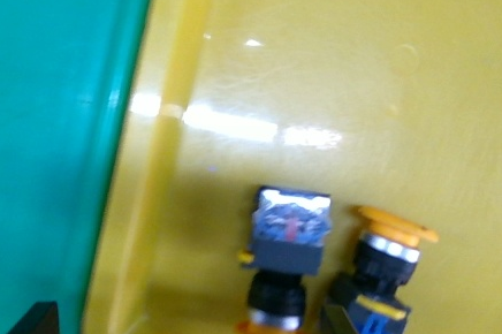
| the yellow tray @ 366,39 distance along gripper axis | 9 centimetres |
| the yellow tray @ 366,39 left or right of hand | Right |
